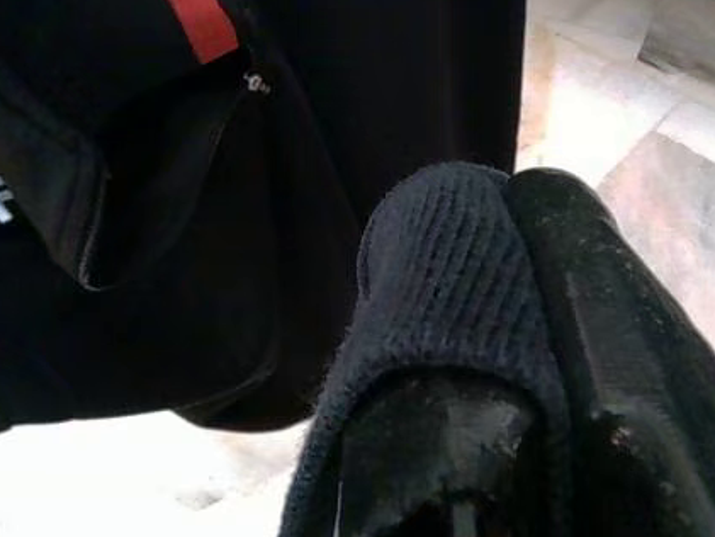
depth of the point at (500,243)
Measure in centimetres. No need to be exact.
7
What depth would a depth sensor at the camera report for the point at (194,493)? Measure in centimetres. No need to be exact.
75
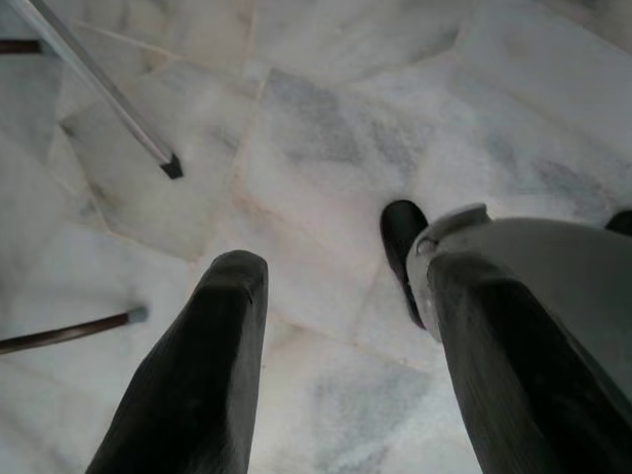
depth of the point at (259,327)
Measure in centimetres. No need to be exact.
10
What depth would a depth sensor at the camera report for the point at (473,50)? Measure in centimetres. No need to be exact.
58
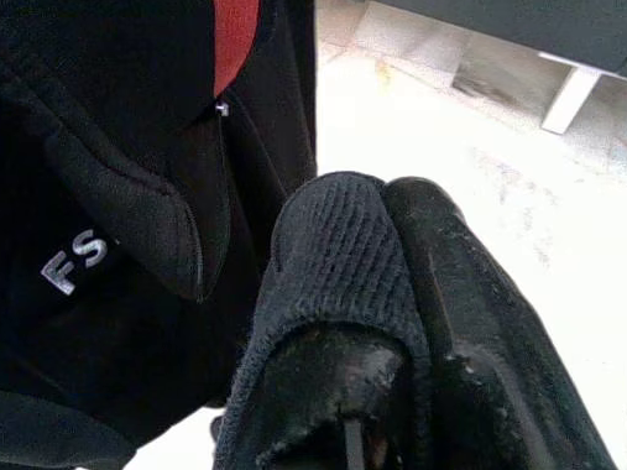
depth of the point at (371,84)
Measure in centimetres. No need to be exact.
96
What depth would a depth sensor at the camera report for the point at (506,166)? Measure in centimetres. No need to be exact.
87
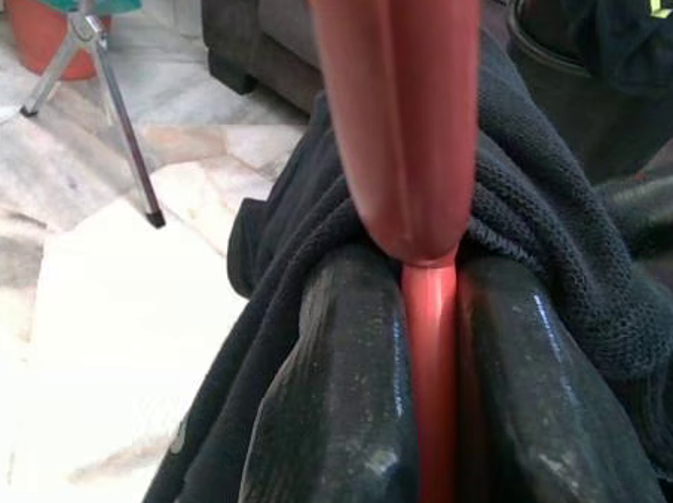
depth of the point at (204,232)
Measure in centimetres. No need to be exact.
121
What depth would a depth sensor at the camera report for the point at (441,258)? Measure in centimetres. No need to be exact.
8
